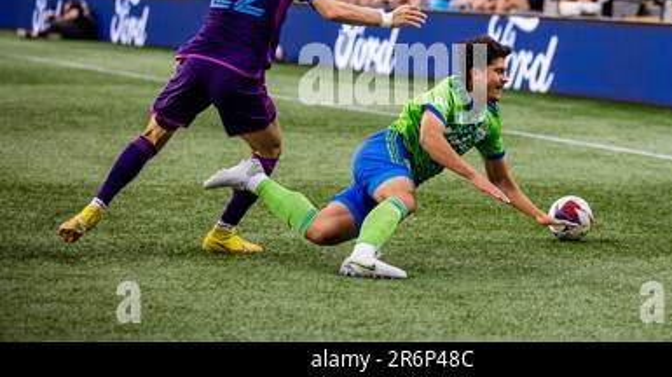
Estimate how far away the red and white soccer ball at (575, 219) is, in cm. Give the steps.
Endpoints: (571, 195), (571, 240)
Real size ≈ 28.1 cm
Apparent size = 240 - 195 = 45 px
Focal length ≈ 1480 px
Distance = focal length × real size / apparent size = 1480 × 28.1 / 45 = 924.2 cm
